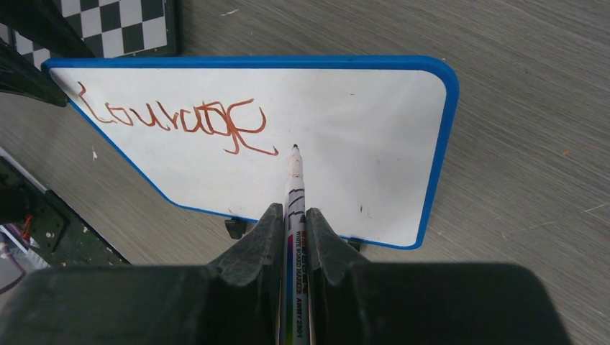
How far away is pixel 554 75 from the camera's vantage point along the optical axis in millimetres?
274

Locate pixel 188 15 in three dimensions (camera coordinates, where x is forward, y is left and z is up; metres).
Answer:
(0.396, 0.145, 0.207)

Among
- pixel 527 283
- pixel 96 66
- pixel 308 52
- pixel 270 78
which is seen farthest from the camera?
pixel 308 52

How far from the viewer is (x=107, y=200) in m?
0.462

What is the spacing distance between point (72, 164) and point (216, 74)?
0.424m

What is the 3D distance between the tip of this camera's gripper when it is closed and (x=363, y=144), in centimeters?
7.5

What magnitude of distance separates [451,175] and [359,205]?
11.7 centimetres

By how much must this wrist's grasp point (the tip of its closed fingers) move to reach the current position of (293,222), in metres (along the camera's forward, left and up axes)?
(-0.021, 0.000, -0.001)

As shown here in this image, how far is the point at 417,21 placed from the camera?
308 mm

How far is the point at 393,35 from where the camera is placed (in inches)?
12.45

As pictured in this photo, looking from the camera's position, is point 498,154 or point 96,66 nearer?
point 96,66

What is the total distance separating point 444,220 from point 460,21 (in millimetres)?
194

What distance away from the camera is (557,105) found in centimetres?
27.5

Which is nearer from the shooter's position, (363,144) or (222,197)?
(363,144)

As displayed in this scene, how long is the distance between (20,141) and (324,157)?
0.576 metres

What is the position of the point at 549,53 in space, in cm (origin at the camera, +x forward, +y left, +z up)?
(27.4, -22.1, 11.0)

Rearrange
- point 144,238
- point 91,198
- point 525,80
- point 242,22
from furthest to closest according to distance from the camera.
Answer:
point 91,198
point 144,238
point 242,22
point 525,80

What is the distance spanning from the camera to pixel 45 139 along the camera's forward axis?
499 mm

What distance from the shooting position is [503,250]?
296 millimetres

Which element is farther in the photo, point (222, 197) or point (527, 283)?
point (222, 197)

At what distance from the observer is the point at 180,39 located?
0.400 m

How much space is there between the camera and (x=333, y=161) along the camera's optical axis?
222 millimetres

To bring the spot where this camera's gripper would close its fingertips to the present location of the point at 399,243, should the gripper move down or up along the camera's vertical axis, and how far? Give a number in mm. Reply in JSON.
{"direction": "down", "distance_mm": 43}

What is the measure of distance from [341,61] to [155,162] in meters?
0.231

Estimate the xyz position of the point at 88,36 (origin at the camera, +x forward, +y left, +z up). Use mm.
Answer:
(427, 295, 195)

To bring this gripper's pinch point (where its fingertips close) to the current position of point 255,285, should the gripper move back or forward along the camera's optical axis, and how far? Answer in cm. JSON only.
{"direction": "back", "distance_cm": 9.2}

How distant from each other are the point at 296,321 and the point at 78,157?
519 millimetres
